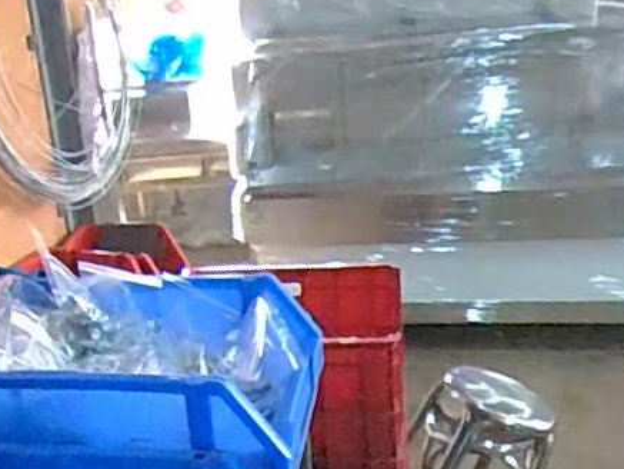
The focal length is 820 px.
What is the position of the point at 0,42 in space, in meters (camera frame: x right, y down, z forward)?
(-0.421, -0.261, 1.070)

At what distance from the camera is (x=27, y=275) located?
105.4cm

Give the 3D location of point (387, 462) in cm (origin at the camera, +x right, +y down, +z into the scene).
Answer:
(12.7, 39.0, 141.2)

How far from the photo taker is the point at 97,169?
4.118ft

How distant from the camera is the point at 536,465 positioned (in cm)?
201.5

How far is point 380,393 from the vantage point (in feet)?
4.54

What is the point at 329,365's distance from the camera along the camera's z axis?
1.36m

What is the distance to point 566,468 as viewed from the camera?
2.51 metres

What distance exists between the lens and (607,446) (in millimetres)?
2583

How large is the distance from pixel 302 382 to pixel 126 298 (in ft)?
0.80

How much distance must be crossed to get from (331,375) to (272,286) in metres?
0.38

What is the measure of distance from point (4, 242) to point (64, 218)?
18.8cm

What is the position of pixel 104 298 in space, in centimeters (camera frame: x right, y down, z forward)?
(-24.9, 7.7, 96.0)

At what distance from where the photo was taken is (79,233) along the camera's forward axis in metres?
1.25

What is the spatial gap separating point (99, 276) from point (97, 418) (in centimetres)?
22.3

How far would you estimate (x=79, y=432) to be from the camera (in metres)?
0.80

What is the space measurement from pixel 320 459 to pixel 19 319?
0.68 meters

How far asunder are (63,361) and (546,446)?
1.44 meters
